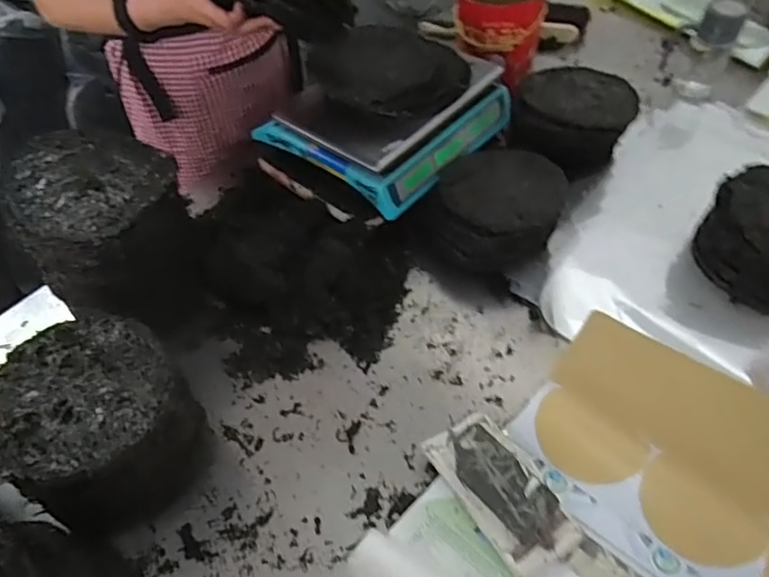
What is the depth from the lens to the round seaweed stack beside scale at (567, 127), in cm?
104.9
